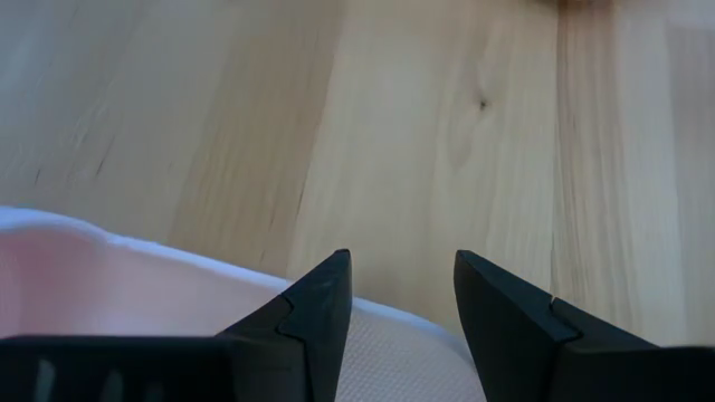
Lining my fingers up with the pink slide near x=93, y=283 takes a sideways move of 10.6cm to the left.
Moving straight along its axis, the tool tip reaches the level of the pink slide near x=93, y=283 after 1.4cm.
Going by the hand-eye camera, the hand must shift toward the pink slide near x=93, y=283 down.
